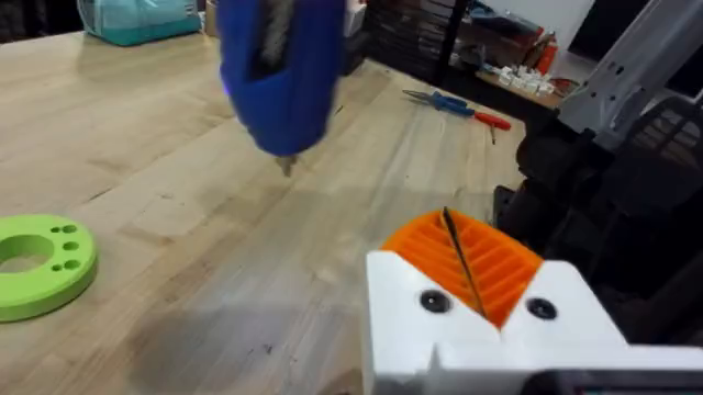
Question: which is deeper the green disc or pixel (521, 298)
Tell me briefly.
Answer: The green disc is further away.

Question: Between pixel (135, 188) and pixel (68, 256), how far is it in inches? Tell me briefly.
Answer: Estimated: 4.5 inches.

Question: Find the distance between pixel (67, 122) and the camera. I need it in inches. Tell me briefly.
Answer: I'd say 17.4 inches.

